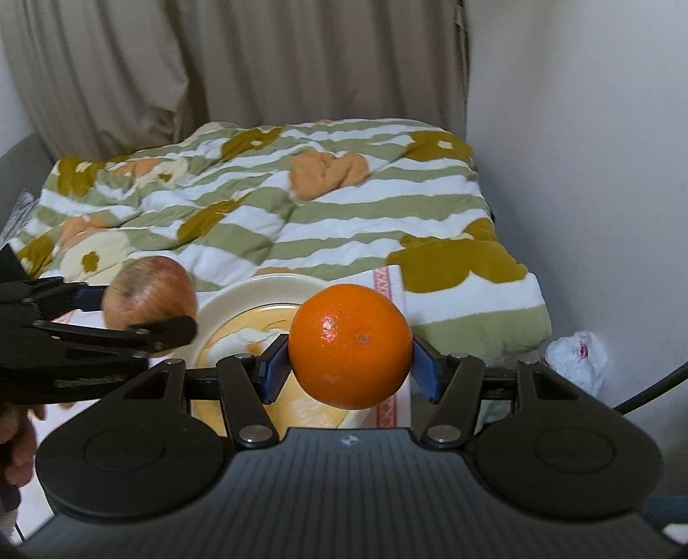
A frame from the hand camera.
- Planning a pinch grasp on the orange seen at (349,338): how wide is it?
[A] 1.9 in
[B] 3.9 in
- A
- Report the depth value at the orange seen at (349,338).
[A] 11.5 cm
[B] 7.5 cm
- A
